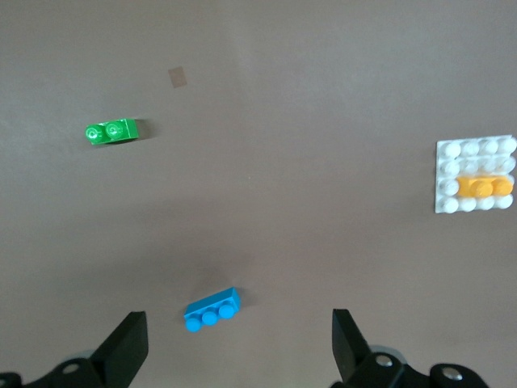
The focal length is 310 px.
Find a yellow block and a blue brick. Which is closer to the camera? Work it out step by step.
Yellow block: pixel (485, 186), depth ~ 49.4 cm
Blue brick: pixel (212, 309), depth ~ 54.9 cm
Compare the depths: 49.4 < 54.9
Closer: yellow block
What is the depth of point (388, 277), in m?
0.587
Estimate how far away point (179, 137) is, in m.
0.527
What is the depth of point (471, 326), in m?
0.612
